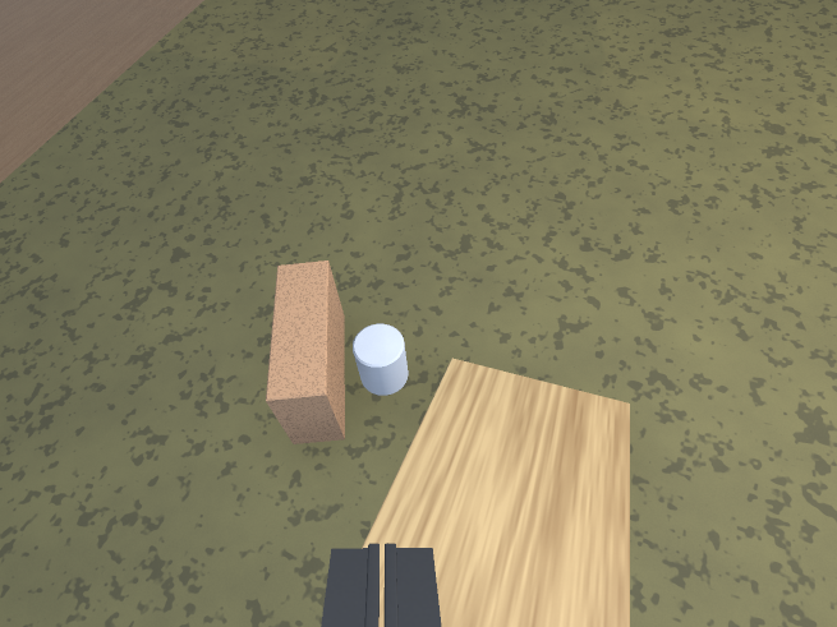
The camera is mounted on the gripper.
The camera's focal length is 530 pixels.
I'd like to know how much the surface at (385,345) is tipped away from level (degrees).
0
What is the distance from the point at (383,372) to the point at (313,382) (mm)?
49
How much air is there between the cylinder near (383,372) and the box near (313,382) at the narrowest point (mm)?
11
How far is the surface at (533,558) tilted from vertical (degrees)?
67
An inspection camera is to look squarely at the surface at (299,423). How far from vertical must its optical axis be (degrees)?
90
